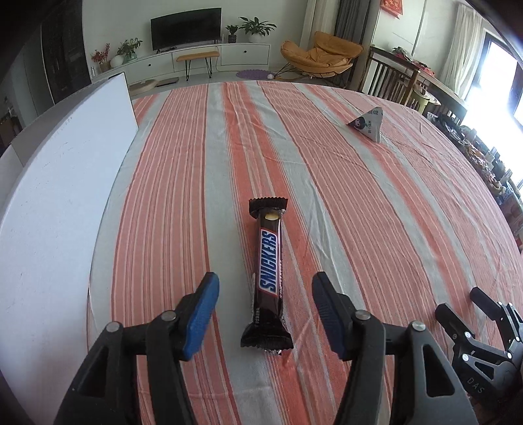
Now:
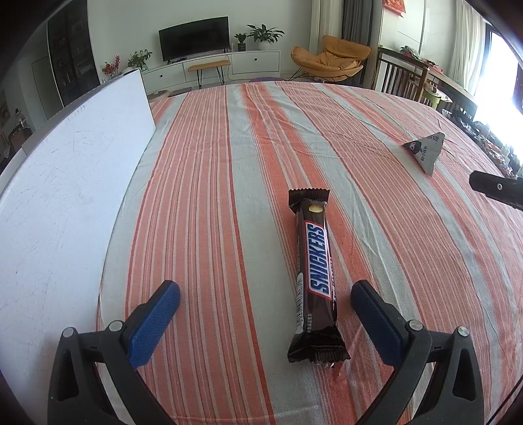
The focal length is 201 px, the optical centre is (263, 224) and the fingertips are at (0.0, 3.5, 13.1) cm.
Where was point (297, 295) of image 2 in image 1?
[251, 291]
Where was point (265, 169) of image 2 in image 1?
[234, 175]
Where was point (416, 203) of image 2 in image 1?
[377, 210]
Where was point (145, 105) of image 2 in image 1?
[128, 107]
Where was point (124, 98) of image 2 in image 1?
[108, 105]
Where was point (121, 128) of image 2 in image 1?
[104, 135]
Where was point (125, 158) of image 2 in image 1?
[108, 162]
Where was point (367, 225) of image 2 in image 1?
[323, 230]
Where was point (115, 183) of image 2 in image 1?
[100, 187]
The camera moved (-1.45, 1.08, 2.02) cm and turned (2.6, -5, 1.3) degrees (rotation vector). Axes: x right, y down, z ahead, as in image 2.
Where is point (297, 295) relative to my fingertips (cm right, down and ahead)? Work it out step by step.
Match in image 1: (251, 291)
Lens distortion: small
With the camera's turn undone = (251, 291) rotated by (-2.6, 5, -1.3) degrees = (270, 301)
Disparity in x = 270 - 297 = -27 px
Pixels from centre = 270 - 263 = 7 px
Depth = (focal length * move right - pixels from centre * move ahead) / disparity = (201 * (-1.45) - 7 * 2.02) / (-27) = (-291.45 - 14.14) / (-27) = -305.59 / (-27) = 11.3 cm
Right of the camera: about 2.0 cm
Down from the camera: about 4.2 cm
Offset = (right, down, depth) - fingertips = (2.0, 4.2, 11.3) - (0.0, 3.5, 13.1) = (2.0, 0.7, -1.8) cm
Would the fingertips close on that exact spot? maybe
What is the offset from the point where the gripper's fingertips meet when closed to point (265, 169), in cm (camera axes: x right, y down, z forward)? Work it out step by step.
Match in image 1: (234, 175)
Lens distortion: small
With the camera's turn undone = (234, 175) rotated by (-2.6, 5, -1.3) degrees = (251, 185)
Disparity in y = 185 - 169 = 16 px
Pixels from centre = 185 - 224 = -39 px
Depth = (focal length * move down - pixels from centre * move ahead) / disparity = (201 * 1.08 - (-39) * 2.02) / 16 = (217.08 - (-78.78)) / 16 = 295.86 / 16 = 18.5 cm
Right of the camera = (x - centre x) * depth / focal length = (265 - 263) * 18.5 / 201 = 0.2 cm
Down from the camera = (y - centre y) * depth / focal length = (169 - 224) * 18.5 / 201 = -5.1 cm
Offset = (right, down, depth) - fingertips = (0.2, -5.1, 18.5) - (0.0, 3.5, 13.1) = (0.2, -8.6, 5.4) cm
Would the fingertips close on that exact spot? no
